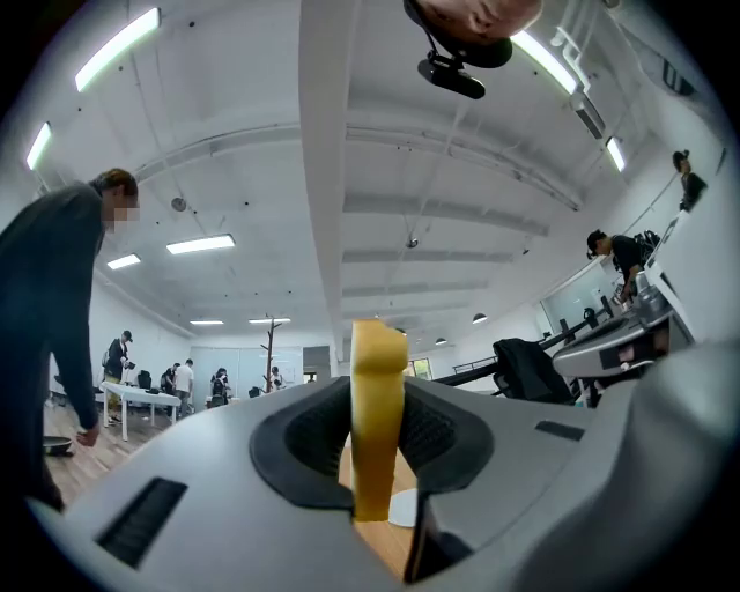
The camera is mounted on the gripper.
From where the picture was taken, the spot at pixel (316, 328) is about 6.18 m away.
From where the picture was taken, the spot at pixel (430, 266) is about 4.71 m away.
From where the picture was taken, the spot at pixel (448, 322) is about 7.37 m away.
From where the picture was taken, the spot at pixel (265, 199) is about 2.38 m away.
From where the picture was taken, the spot at pixel (451, 195) is about 2.78 m away.
